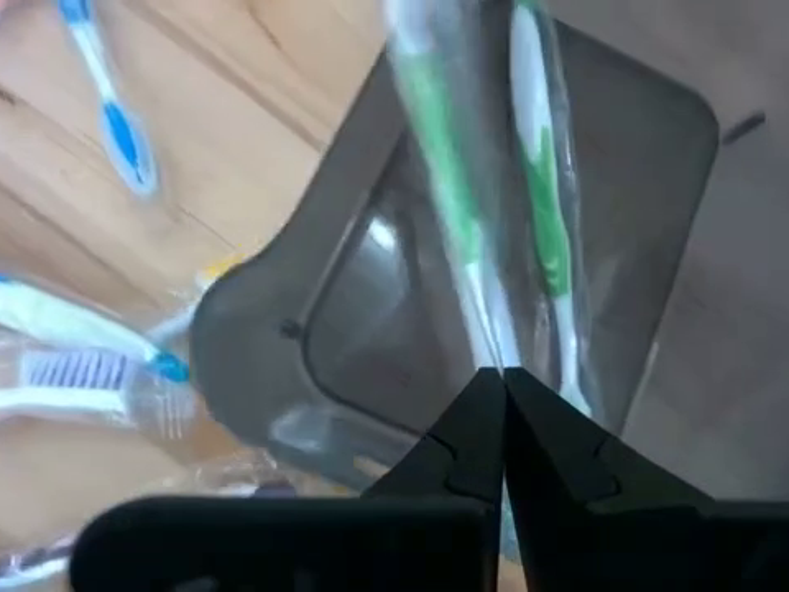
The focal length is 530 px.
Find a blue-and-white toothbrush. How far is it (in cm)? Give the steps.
Location: (30, 311)
Edge pixels: (46, 343), (63, 300)
Apparent size = sqrt((63 - 46)^2 + (343 - 300)^2) = 46 px
True size ≈ 1.4 cm
Depth = focal length * true size / apparent size = 530 * 1.4 / 46 = 16.1 cm
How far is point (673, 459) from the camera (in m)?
0.195
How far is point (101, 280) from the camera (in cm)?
17.6
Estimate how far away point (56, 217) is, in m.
0.177
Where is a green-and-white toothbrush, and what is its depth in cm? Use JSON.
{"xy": [530, 91], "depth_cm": 19.2}
